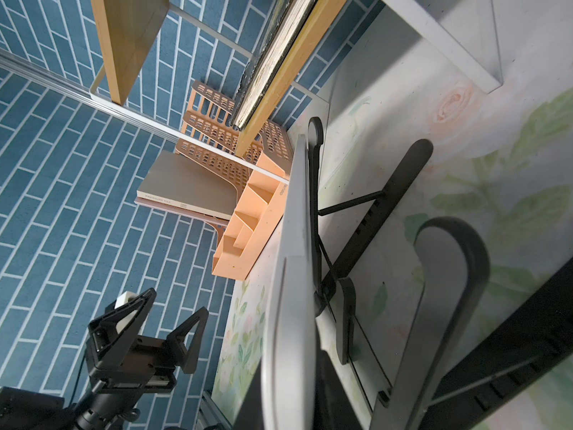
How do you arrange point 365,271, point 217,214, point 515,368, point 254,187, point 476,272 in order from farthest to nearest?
point 217,214, point 254,187, point 365,271, point 515,368, point 476,272

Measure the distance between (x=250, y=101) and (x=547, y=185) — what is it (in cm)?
31.1

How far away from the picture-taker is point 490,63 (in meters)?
0.231

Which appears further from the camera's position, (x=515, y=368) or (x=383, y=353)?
(x=383, y=353)

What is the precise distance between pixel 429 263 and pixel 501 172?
0.527ft

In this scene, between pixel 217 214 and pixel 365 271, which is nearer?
pixel 365 271

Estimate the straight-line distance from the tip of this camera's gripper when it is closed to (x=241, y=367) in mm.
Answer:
504

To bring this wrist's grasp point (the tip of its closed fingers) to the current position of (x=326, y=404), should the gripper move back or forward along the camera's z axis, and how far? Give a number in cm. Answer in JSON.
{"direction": "back", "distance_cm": 3.6}

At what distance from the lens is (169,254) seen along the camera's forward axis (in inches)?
29.66

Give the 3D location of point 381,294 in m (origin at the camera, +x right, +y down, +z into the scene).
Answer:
(0.104, 0.080, 0.260)

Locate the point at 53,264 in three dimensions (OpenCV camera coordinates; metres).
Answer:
(-0.578, 0.115, 0.601)

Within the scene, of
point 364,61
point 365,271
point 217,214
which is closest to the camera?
point 365,271

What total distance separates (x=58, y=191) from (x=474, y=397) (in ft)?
2.961

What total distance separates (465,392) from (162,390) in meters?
0.338

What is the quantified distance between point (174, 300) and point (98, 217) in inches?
11.88

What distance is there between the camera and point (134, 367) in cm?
28.9

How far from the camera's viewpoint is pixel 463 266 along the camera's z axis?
0.266ft

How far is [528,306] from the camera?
6.08 inches

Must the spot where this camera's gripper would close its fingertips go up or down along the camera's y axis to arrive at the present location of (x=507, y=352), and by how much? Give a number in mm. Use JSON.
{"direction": "down", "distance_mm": 30}

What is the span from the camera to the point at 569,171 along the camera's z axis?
160mm

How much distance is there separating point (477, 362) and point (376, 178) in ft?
0.693

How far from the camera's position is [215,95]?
662mm

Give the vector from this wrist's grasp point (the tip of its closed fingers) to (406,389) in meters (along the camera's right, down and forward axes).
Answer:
(0.065, 0.036, 0.037)

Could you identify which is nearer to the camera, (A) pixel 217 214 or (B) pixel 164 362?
(B) pixel 164 362

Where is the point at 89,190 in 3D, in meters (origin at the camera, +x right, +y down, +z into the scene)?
(-0.557, -0.064, 0.691)

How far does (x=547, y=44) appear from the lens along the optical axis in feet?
0.639

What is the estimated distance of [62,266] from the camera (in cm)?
60.9
